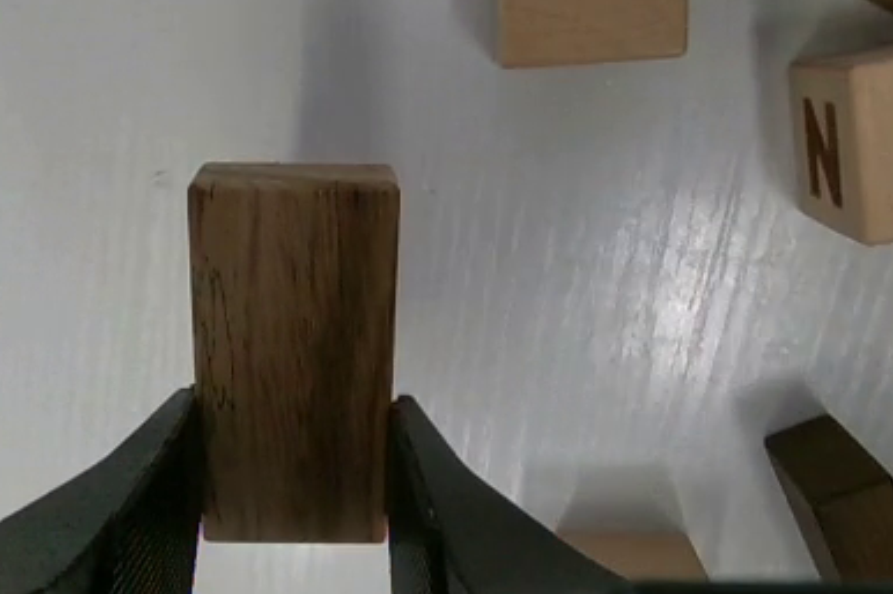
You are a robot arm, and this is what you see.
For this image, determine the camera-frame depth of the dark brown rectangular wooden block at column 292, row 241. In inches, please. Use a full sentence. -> The dark brown rectangular wooden block at column 292, row 241 sits 5.0in from the camera.
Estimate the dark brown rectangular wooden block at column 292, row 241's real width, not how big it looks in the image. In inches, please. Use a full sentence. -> Edge to edge, the dark brown rectangular wooden block at column 292, row 241 spans 1.1in.
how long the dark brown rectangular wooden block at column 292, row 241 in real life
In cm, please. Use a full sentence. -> The actual length of the dark brown rectangular wooden block at column 292, row 241 is close to 5.9cm.
